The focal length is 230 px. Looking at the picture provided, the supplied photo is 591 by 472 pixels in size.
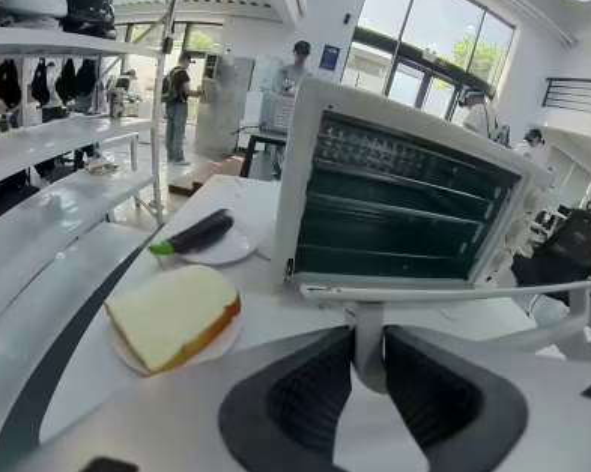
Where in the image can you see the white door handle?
[457,296]

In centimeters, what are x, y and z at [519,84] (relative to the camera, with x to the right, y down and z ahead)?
(471.4, -337.6, 269.0)

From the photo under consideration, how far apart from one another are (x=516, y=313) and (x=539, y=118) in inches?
249.00

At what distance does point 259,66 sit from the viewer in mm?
3608

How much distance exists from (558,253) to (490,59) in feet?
17.067

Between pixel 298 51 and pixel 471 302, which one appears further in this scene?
pixel 298 51

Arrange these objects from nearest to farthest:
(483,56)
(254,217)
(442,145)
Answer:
(442,145), (254,217), (483,56)

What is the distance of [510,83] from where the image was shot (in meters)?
2.751

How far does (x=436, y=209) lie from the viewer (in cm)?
28.8

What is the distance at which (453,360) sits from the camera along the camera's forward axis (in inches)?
2.42

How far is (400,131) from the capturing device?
0.687 feet

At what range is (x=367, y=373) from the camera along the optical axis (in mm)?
98

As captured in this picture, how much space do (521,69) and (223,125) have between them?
6505 millimetres

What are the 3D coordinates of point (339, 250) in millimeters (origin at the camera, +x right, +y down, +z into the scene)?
(61, 21, 320)

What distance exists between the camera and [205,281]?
11.42 inches

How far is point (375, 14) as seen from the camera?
117.71 inches

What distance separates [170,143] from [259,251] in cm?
413.9

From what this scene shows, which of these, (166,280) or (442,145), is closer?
(442,145)
